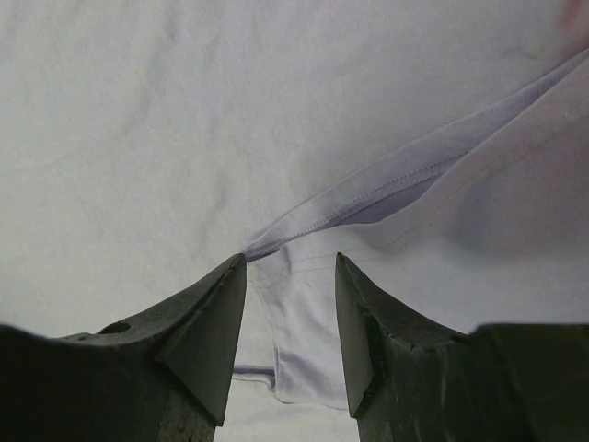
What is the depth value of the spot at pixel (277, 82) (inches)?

7

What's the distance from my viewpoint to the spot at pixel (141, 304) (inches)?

10

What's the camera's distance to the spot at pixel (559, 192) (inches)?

6

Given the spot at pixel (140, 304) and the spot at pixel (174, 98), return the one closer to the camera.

spot at pixel (174, 98)

